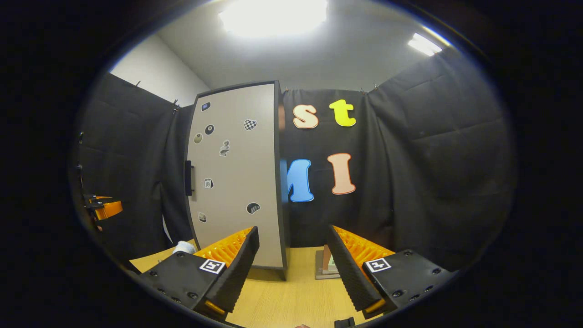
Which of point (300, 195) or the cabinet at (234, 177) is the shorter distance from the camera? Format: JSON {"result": "cabinet at (234, 177)"}
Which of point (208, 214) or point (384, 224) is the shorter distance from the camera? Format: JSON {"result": "point (208, 214)"}
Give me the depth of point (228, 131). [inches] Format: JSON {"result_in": 17.9}
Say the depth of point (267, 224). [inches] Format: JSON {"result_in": 16.7}
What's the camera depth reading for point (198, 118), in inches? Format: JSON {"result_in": 17.8}
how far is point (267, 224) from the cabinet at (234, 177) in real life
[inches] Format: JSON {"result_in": 7.9}
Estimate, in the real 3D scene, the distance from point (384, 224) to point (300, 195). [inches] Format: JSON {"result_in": 25.0}
